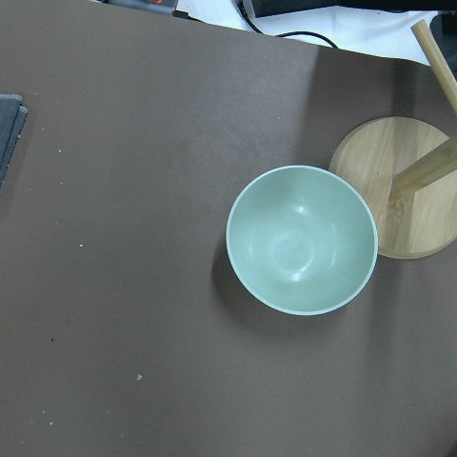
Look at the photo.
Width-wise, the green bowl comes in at 13.5 cm.
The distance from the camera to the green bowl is 43.3 cm.
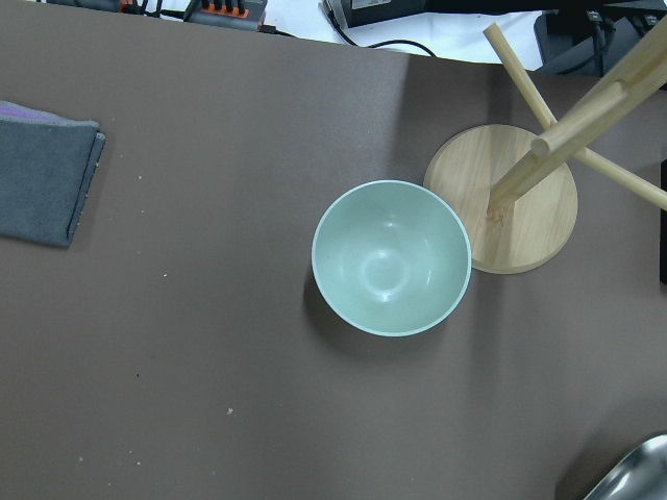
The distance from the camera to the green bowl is 45.2 cm.
